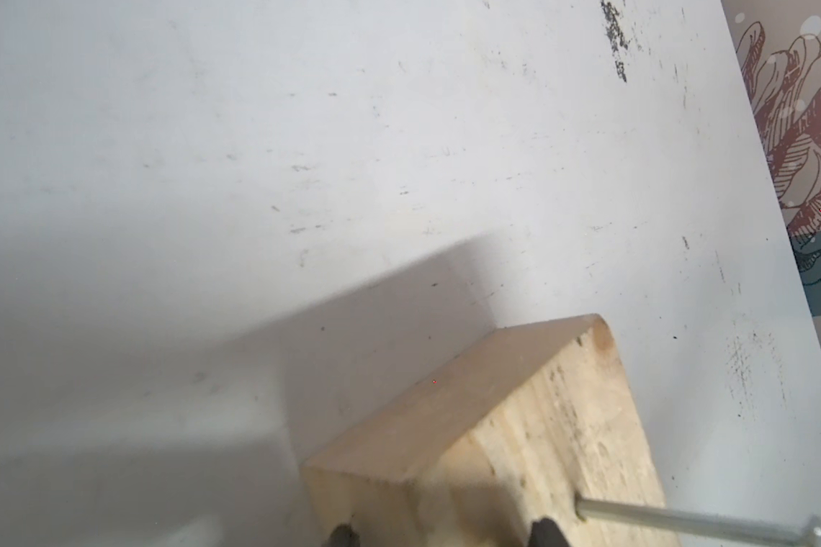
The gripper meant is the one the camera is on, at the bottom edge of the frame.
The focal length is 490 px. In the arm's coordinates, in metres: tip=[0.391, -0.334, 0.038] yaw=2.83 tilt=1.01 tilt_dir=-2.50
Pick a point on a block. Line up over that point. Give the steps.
Block: at (498, 483)
Spot straight below the gripper: (439, 543)
Error right in the image ≈ 0.003 m
Error up in the image ≈ 0.011 m
Image right, in the arm's axes = (cos(yaw), sin(yaw)) = (cos(2.83), sin(2.83)) = (-0.952, 0.307)
Image up, in the arm's axes = (-sin(yaw), cos(yaw)) = (-0.307, -0.952)
Move = error right × image right + error up × image up = 0.003 × (-0.952, 0.307) + 0.011 × (-0.307, -0.952) = (-0.006, -0.010) m
Target = tip + move = (0.391, -0.334) + (-0.006, -0.010) = (0.385, -0.344) m
Length of the move = √((-0.006)² + (-0.010)²) = 0.012 m
Already lined up (within 0.02 m)? 0.012 < 0.02, so yes
